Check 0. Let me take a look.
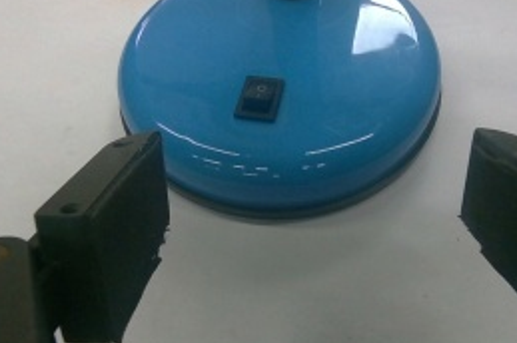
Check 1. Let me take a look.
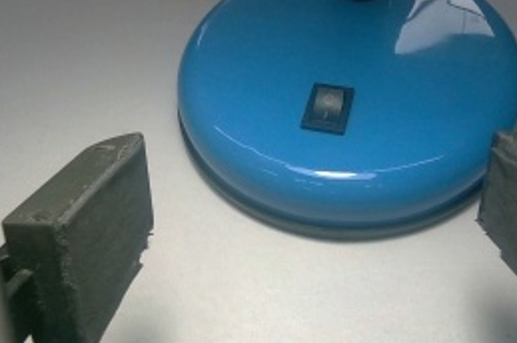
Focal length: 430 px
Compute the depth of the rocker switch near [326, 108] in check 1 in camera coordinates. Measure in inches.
Depth: 6.0 inches.
